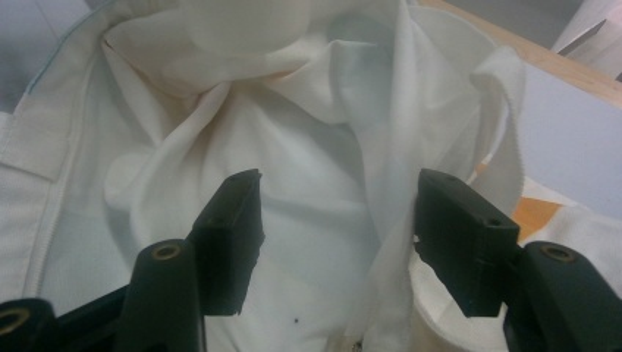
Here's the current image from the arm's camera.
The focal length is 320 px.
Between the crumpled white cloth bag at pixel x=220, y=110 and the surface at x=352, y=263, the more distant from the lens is the crumpled white cloth bag at pixel x=220, y=110.
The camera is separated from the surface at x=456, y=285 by 8.0 cm.
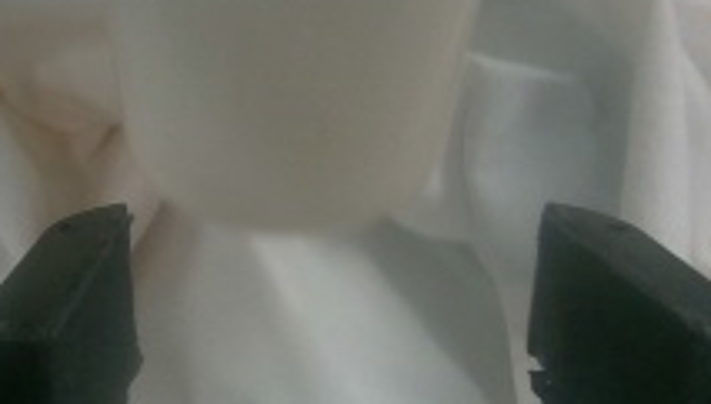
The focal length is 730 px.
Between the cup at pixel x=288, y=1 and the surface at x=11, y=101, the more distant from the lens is the surface at x=11, y=101.
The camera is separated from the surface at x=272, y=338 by 19.7 cm.
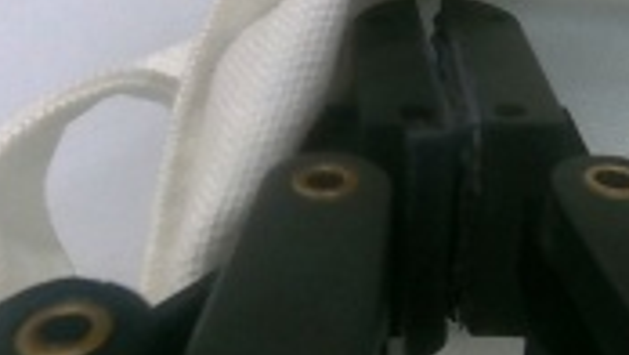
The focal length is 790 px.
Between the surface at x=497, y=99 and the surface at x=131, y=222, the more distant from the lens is the surface at x=131, y=222.
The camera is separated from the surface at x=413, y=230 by 8.8 cm.
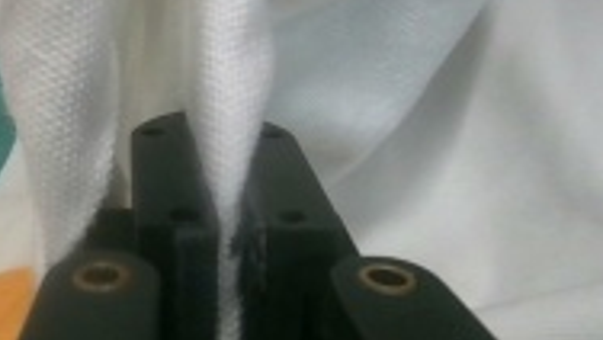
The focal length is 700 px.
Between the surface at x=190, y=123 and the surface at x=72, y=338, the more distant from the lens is the surface at x=190, y=123.
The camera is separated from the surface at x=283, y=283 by 8.4 cm.
